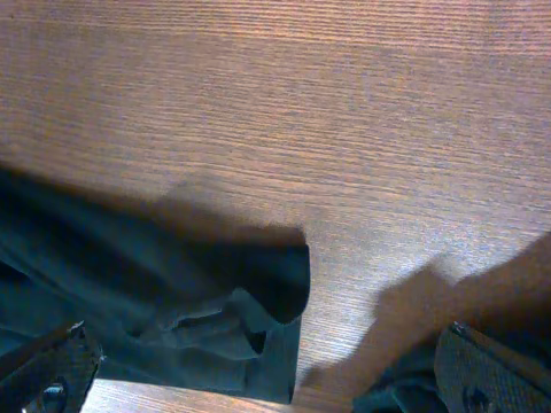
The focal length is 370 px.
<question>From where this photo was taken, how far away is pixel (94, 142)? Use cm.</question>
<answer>27.4 cm.</answer>
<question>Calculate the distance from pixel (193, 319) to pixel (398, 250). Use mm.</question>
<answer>144 mm.</answer>
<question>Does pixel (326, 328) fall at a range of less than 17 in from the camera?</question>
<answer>Yes.</answer>
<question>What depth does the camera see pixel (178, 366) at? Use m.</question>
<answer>0.278 m.</answer>
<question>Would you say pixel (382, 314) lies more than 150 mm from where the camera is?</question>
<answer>Yes.</answer>
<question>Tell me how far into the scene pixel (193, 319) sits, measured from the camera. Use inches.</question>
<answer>9.4 in.</answer>
